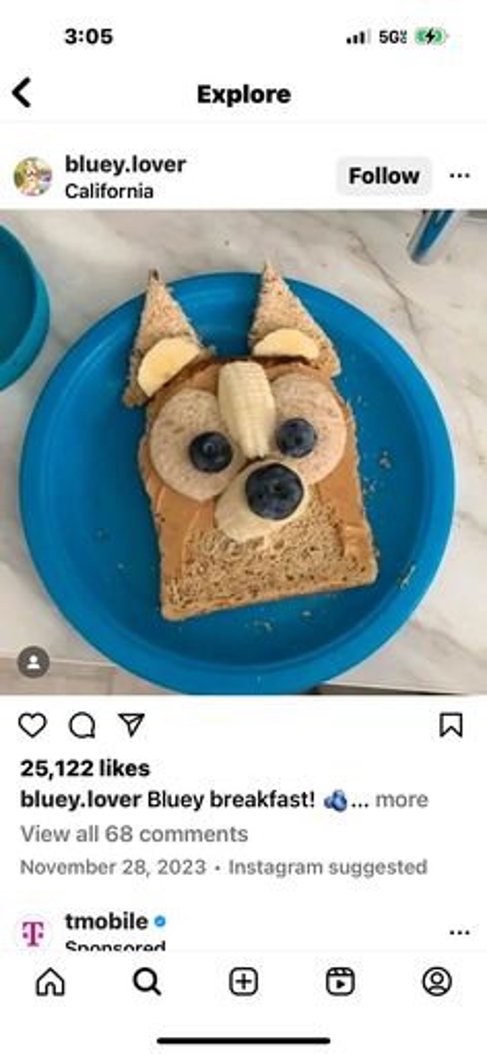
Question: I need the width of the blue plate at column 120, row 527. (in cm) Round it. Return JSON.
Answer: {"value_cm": 20}

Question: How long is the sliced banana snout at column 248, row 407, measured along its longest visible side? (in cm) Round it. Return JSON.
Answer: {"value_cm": 4}

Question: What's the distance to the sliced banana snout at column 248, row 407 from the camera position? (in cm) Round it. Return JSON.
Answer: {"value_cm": 86}

